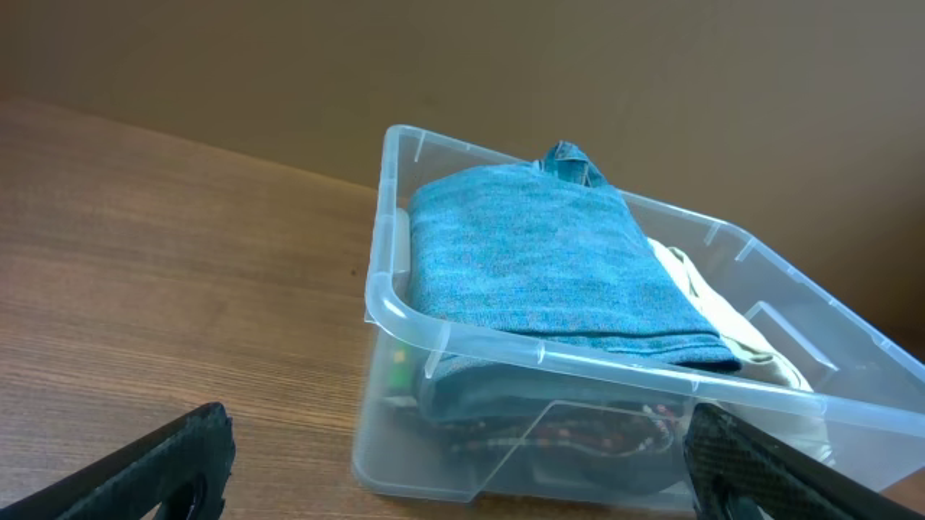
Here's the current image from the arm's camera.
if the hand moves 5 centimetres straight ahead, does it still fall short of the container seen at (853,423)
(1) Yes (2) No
1

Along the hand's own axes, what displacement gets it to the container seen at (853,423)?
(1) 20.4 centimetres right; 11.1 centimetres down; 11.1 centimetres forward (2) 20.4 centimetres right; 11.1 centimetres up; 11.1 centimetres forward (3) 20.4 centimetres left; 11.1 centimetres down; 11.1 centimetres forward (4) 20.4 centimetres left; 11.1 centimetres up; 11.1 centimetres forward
1

